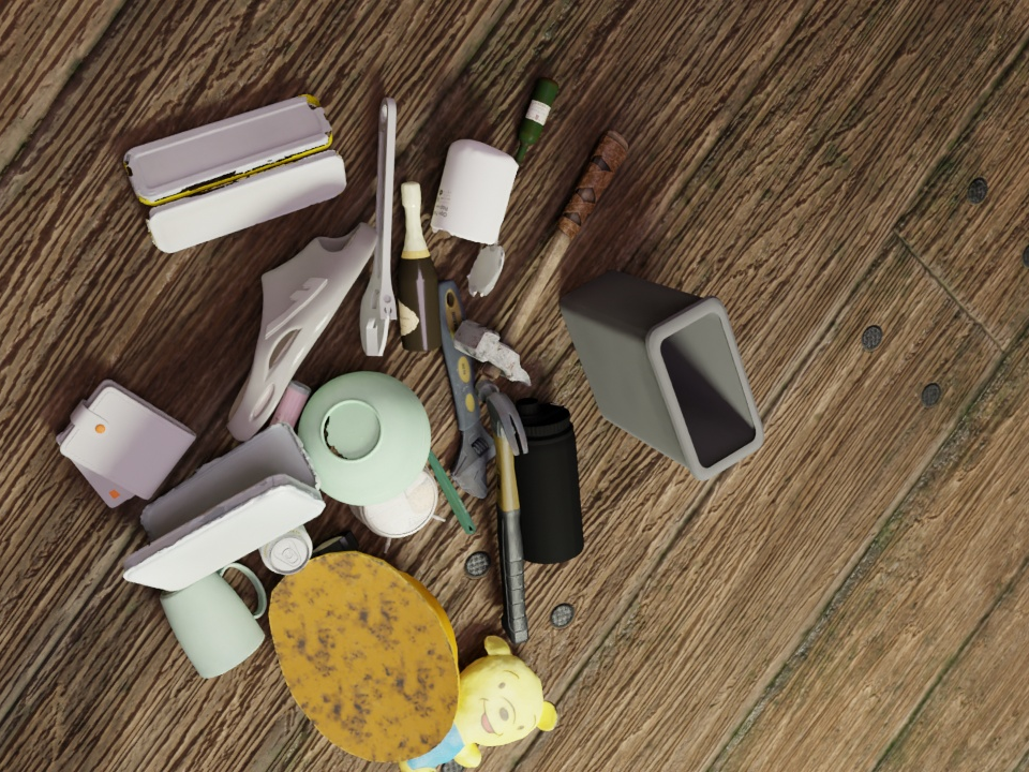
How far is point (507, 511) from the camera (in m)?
1.155
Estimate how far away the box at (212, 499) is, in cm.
103.4
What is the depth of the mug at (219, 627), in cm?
110.4
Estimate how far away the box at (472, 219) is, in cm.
108.1
